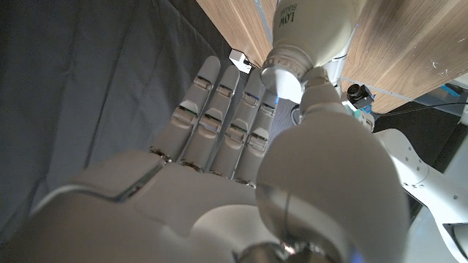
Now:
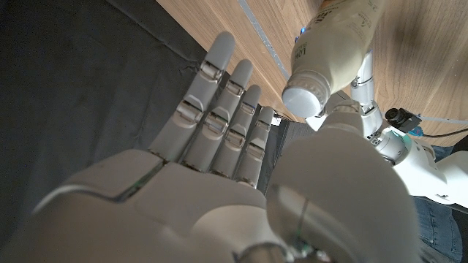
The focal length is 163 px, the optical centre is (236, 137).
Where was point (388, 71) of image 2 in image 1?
[363, 38]
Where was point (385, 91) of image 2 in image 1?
[353, 58]
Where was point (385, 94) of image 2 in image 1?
[352, 60]
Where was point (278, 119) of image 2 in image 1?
[249, 66]
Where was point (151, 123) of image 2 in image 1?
[88, 58]
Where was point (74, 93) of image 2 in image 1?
out of view
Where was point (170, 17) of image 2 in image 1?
out of view
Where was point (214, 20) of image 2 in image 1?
out of view
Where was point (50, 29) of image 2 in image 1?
out of view
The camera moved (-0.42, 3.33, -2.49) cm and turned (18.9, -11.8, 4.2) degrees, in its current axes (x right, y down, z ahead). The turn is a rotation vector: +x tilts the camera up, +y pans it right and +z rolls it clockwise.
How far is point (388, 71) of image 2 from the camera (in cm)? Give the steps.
Same point in image 1: (363, 38)
Lens distortion: small, but non-square pixels can throw off triangulation
Estimated depth: about 39.2 cm
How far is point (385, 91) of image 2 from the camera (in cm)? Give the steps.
Same point in image 1: (353, 58)
Lens distortion: small, but non-square pixels can throw off triangulation
Estimated depth: about 46.2 cm
